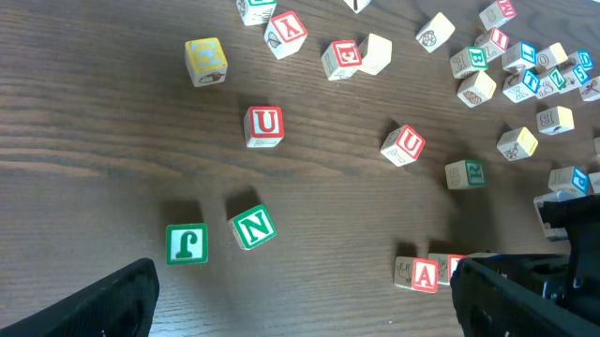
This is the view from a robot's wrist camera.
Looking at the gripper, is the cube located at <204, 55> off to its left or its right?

Left.

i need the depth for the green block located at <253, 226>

25.2cm.

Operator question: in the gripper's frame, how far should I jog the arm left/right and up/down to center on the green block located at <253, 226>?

3.9cm left, 8.1cm down.

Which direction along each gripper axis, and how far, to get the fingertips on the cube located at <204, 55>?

8.6cm left, 4.4cm up, 21.5cm forward.

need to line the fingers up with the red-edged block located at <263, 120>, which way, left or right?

Left.

